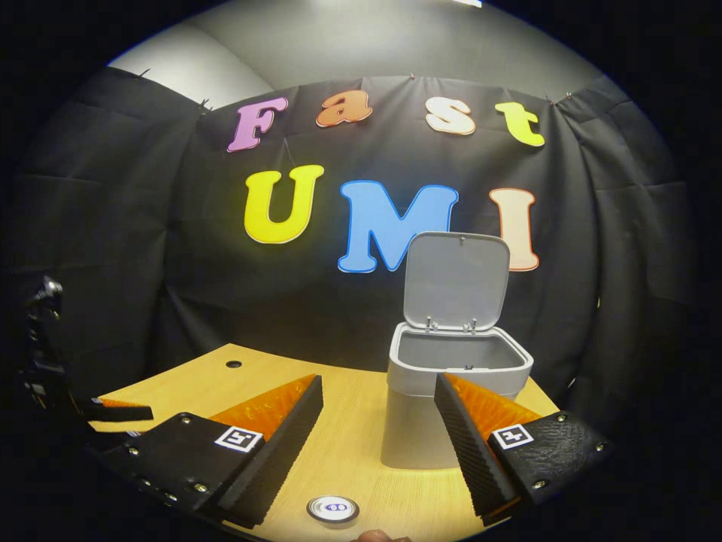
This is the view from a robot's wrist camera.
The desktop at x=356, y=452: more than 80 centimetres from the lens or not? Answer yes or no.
no
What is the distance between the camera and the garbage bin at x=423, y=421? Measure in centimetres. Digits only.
24.7
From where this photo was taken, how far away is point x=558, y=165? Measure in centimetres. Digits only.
55.3
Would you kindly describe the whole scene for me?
A wide-angle view shows two gripper fingers with orange and black parts reaching over a light wooden table. A grey bin with its lid raised stands on the table, and a small round object lies near the front edge. Behind it, colourful letters spelling "Fast UMI" are fixed to a black cloth backdrop.
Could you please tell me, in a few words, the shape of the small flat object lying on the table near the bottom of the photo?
Round, like a disc
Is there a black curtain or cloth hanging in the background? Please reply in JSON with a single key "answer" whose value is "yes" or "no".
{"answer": "yes"}
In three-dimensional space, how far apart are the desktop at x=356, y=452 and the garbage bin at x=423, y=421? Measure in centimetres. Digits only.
20.3
